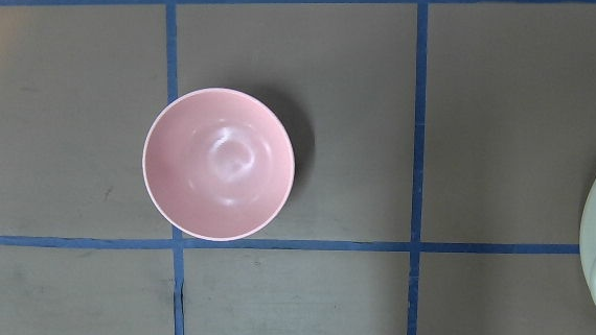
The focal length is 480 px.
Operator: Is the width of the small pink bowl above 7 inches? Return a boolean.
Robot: False
